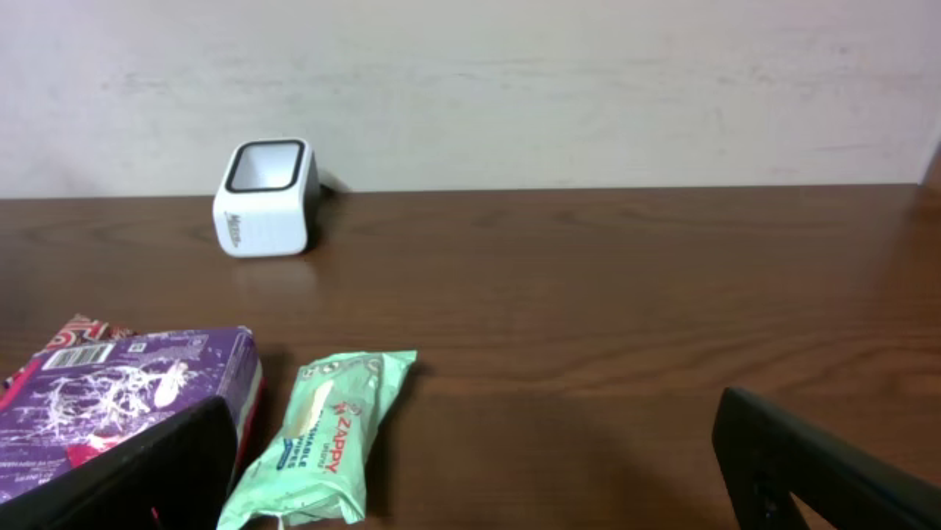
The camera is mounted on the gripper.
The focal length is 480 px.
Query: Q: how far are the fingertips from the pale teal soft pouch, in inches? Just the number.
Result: 6.5
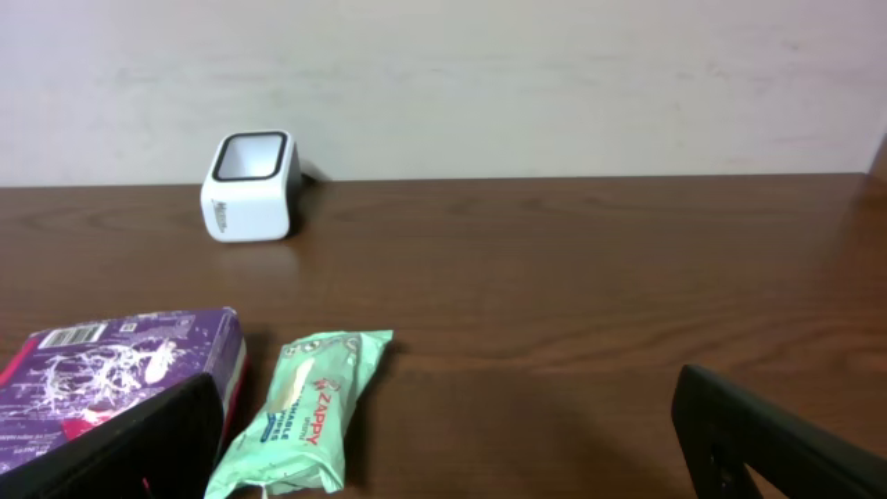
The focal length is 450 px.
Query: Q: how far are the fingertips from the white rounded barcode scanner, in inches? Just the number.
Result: 17.3
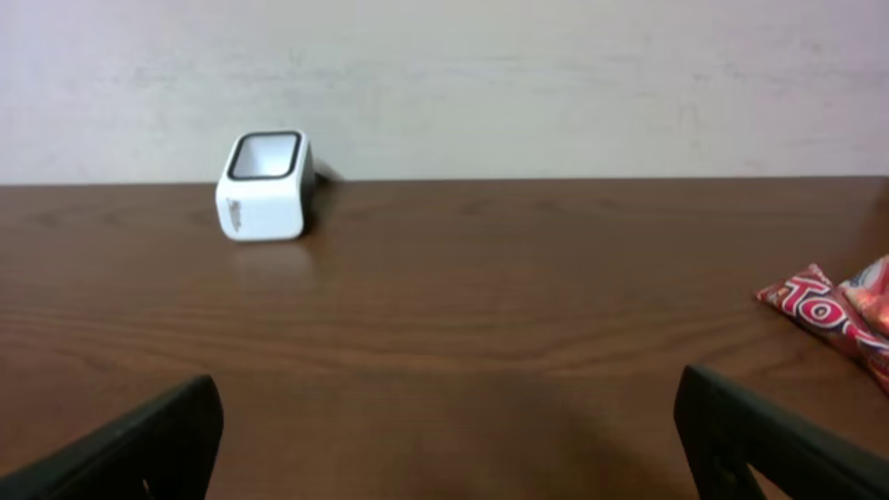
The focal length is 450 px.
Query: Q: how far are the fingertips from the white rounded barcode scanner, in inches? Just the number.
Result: 16.0
